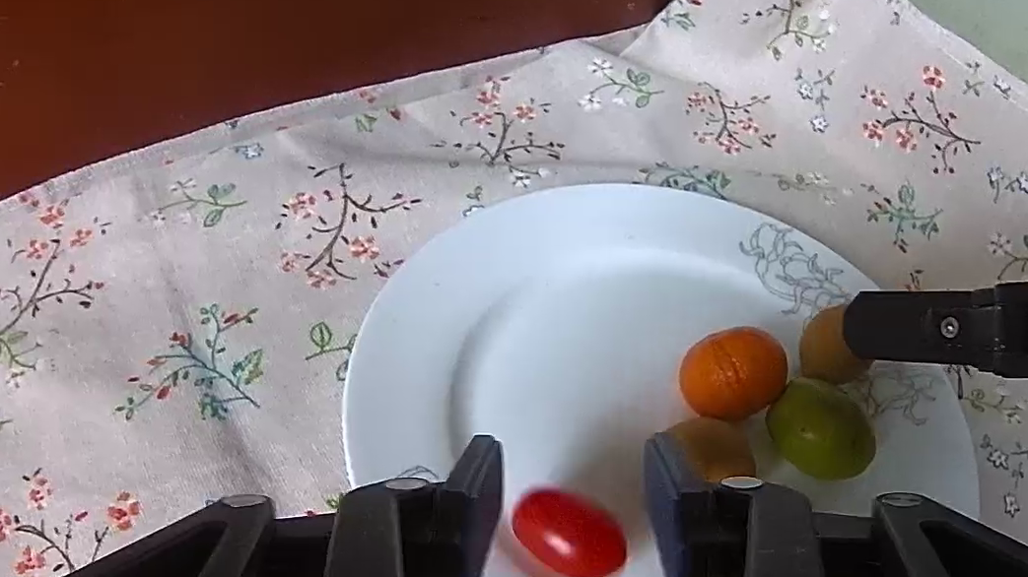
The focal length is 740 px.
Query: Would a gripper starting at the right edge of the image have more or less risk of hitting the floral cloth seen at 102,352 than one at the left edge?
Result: less
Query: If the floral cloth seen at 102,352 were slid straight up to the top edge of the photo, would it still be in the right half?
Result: no
